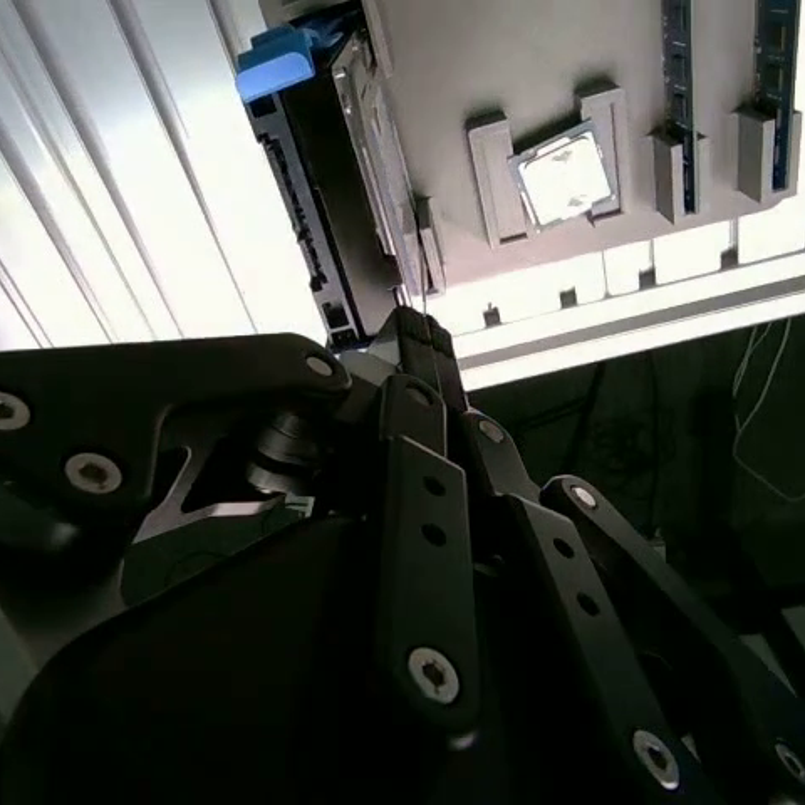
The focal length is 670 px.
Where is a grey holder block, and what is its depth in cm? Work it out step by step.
Pixel: (755, 124)
Endpoints: (768, 114), (768, 203)
Size in the image = 203 - 114 = 89 px
Real size ≈ 3.7 cm
Depth = focal length * real size / size in the image = 670 * 3.7 / 89 = 27.9 cm
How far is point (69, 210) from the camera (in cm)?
32.4
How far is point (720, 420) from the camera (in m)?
1.377
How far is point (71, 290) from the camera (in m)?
0.348
